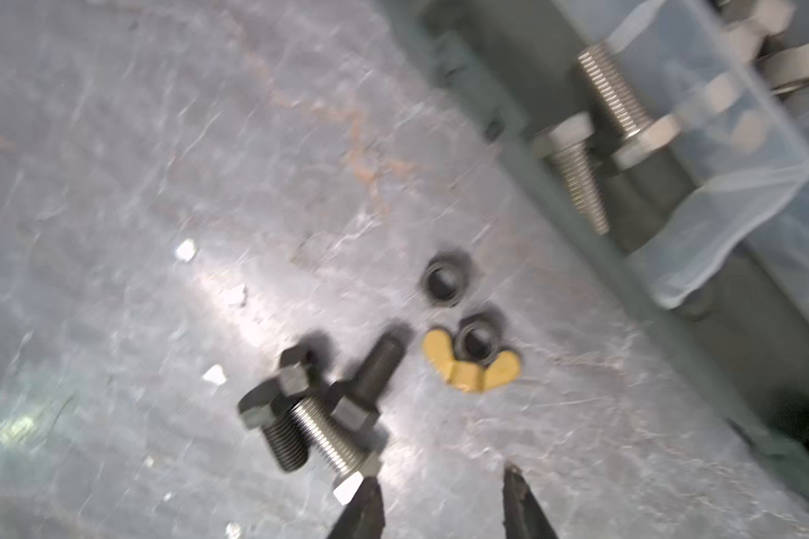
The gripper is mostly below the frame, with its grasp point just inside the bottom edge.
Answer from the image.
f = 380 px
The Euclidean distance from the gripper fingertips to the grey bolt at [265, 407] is 11.3 centimetres.
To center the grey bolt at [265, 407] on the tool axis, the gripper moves 8.3 centimetres left and 3.5 centimetres down.
